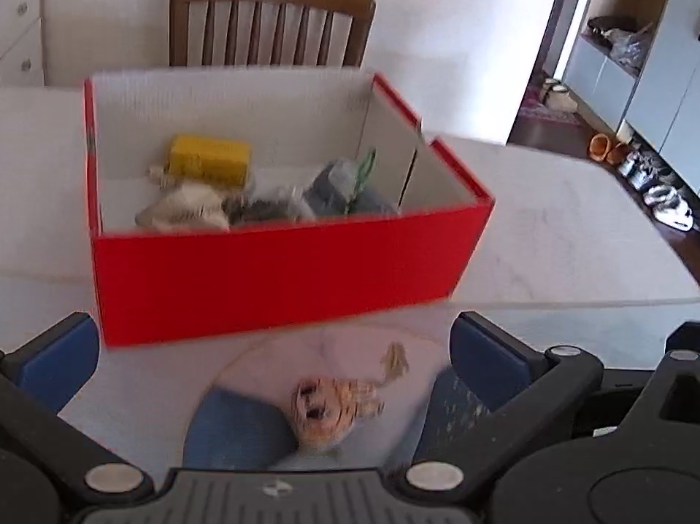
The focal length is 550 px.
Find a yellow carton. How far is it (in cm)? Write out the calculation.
Location: (207, 156)
Opposite edges: (166, 154), (249, 168)
Span in pixels = √((249 - 166)² + (168 - 154)²) = 84 px
Actual span ≈ 7.5 cm
Distance = focal length · actual span / span in pixels = 550 · 7.5 / 84 = 49.1 cm
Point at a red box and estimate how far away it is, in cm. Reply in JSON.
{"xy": [281, 270], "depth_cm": 34.5}
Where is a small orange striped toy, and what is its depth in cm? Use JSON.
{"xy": [328, 404], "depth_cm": 31.4}
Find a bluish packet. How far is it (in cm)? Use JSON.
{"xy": [340, 181], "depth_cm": 45.2}
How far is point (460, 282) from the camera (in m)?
0.461
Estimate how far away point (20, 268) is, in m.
0.403
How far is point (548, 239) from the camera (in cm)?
52.7
